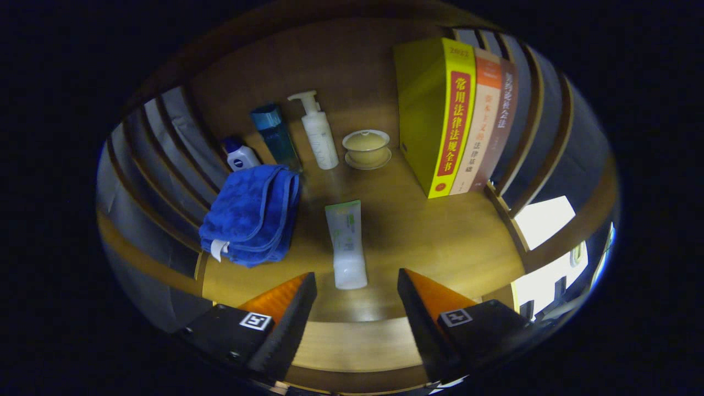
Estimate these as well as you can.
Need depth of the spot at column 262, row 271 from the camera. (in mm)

approximately 231 millimeters

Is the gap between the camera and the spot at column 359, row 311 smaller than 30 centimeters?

yes

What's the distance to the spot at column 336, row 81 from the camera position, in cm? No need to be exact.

approximately 24 centimeters

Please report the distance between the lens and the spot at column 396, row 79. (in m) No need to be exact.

approximately 0.24 meters

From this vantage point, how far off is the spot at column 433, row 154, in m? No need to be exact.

approximately 0.22 meters

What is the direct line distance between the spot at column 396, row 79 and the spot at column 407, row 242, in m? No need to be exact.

approximately 0.31 meters

